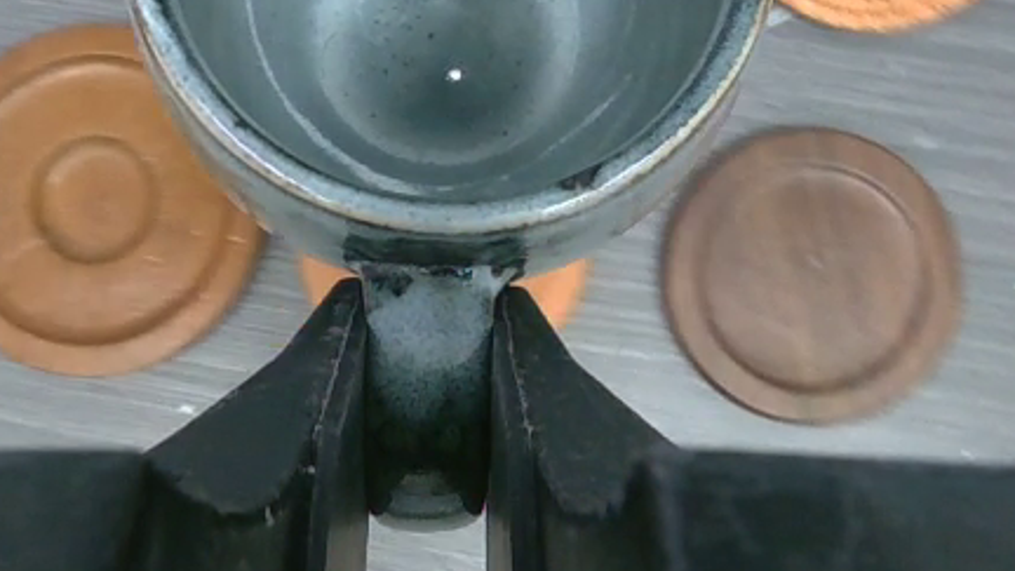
Is the width of the dark round wooden coaster seen at (814,273) greater than 4 cm? Write 1 for yes and 0 for no.
1
To be centred horizontally in the shot, must the dark round wooden coaster seen at (814,273) move to the right or to the left?
Left.
